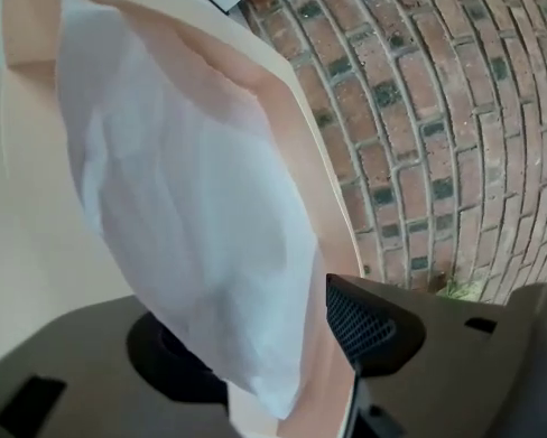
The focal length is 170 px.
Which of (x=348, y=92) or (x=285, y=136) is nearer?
(x=285, y=136)

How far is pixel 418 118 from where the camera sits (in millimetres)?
212

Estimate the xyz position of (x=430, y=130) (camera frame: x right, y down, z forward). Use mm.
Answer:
(288, -153, 212)

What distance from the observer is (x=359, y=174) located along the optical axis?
0.32 meters

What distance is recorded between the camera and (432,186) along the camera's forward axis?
261 mm

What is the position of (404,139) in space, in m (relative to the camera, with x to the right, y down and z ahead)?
(0.243, -0.142, 0.243)

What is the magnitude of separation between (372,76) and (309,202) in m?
0.26

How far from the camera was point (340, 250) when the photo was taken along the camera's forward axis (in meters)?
0.23

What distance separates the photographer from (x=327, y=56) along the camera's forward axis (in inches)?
8.60

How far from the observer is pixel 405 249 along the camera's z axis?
0.36m

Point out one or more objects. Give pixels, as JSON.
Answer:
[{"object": "sheet", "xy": [183, 212]}]

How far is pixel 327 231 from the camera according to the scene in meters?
0.24

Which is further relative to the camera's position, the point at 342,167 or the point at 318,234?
the point at 342,167

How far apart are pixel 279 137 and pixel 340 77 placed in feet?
0.64

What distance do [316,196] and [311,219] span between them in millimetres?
36

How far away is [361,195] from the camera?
337mm

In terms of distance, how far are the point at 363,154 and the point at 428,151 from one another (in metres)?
0.13
